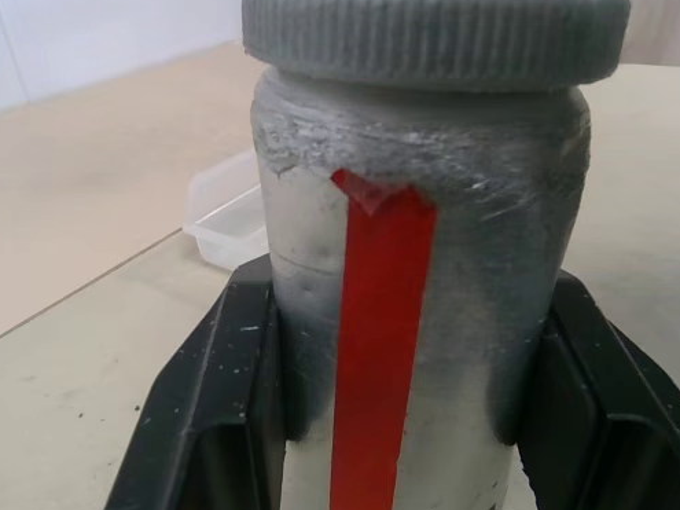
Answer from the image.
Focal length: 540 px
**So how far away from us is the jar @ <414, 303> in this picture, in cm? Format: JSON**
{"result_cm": 6.2}

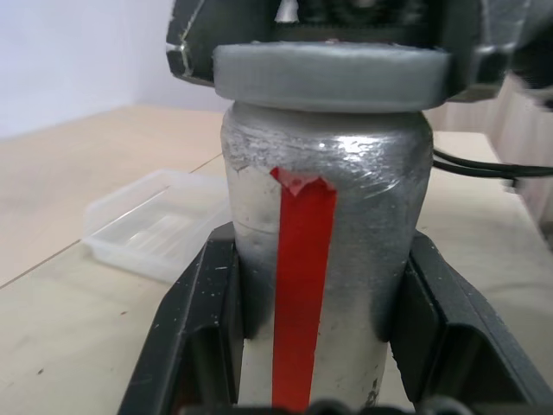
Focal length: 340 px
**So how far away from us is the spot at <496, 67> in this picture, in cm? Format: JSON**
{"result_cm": 5.2}

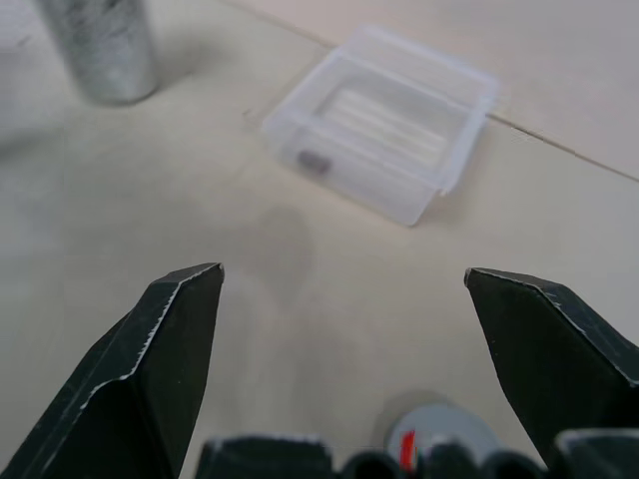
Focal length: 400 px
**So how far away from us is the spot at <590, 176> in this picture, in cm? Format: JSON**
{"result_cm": 28.5}

